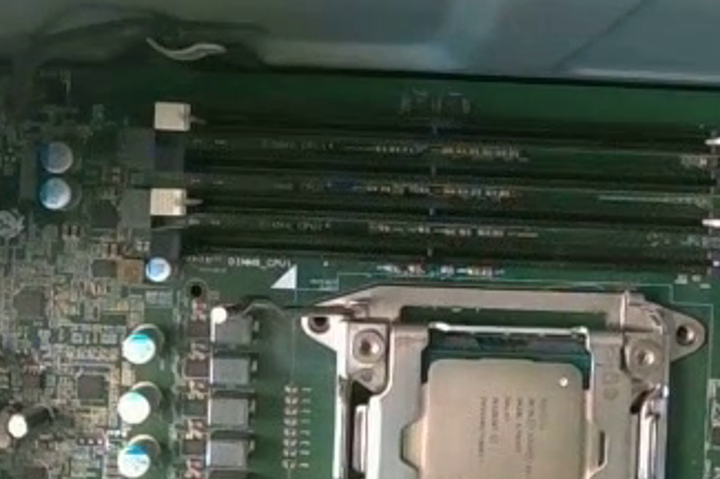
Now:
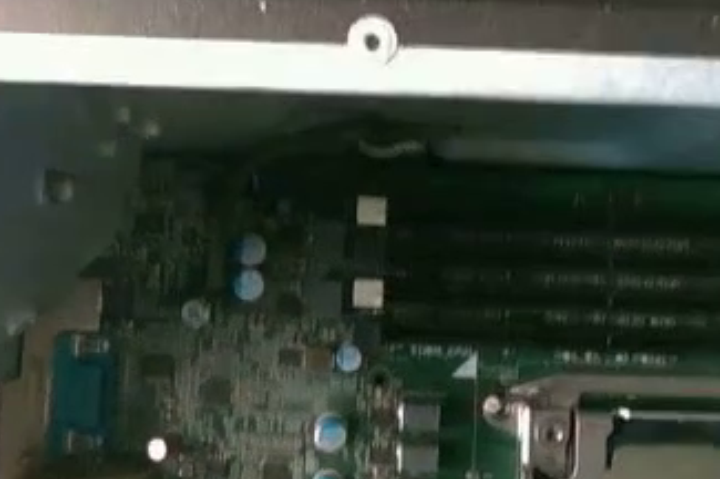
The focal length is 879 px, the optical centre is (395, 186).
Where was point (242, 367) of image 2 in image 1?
[56, 278]
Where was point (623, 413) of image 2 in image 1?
[441, 326]
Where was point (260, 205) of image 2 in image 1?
[69, 110]
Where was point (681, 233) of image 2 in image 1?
[511, 141]
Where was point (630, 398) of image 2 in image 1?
[454, 311]
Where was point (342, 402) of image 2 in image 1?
[158, 314]
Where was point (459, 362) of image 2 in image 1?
[278, 274]
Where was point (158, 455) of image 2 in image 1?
out of view
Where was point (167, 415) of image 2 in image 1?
out of view
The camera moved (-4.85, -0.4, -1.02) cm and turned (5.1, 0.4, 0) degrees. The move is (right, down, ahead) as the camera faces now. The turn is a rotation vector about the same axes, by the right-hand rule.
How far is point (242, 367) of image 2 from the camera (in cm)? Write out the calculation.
In image 1: (56, 278)
Lens distortion: small
Without the rotation = (56, 278) rotated by (-5.1, -0.4, 0) degrees = (44, 358)
Disparity in x = 44 − 242 = -198 px
Pixels from centre = 44 − 395 = -351 px
Depth = (focal length × move right − pixels from centre × move ahead) ÷ disparity = (879 × (-4.85) − (-351) × (-1.02)) ÷ (-198) = (-4263.15 − 358.02) ÷ (-198) = -4621.17 ÷ (-198) = 23.3 cm
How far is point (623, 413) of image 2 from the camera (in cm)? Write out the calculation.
In image 1: (441, 326)
Lens distortion: small
Without the rotation = (441, 326) rotated by (-5.1, -0.4, 0) degrees = (436, 408)
Disparity in x = 436 − 623 = -187 px
Pixels from centre = 436 − 395 = 41 px
Depth = (focal length × move right − pixels from centre × move ahead) ÷ disparity = (879 × (-4.85) − 41 × (-1.02)) ÷ (-187) = (-4263.15 − (-41.82)) ÷ (-187) = -4221.33 ÷ (-187) = 22.6 cm
